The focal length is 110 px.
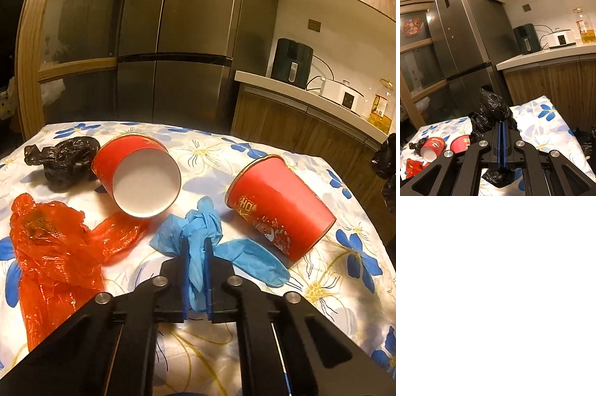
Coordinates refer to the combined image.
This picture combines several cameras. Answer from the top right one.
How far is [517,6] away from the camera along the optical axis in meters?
0.985

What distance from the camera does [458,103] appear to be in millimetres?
1310

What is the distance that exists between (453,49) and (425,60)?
547 millimetres

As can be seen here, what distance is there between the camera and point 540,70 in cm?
72.3

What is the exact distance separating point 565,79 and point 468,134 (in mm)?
676

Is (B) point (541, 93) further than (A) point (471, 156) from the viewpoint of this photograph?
Yes

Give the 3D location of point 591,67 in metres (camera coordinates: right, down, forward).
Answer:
(0.595, -0.187, 0.502)

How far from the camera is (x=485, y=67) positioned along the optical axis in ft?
2.674

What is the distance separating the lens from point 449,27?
802 mm

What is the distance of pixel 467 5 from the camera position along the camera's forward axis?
0.646 meters

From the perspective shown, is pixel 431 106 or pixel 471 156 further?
pixel 431 106

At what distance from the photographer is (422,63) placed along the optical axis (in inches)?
42.93

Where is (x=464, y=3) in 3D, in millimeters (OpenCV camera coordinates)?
(-280, -742, 617)

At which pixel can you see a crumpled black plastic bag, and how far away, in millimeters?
(493, 106), 122 millimeters

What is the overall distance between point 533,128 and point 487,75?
61.7 cm

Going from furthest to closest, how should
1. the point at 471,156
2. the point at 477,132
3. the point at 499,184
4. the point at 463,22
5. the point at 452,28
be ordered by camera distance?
the point at 452,28 → the point at 463,22 → the point at 477,132 → the point at 499,184 → the point at 471,156

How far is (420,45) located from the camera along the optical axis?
0.989m

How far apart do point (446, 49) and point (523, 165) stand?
1174 mm
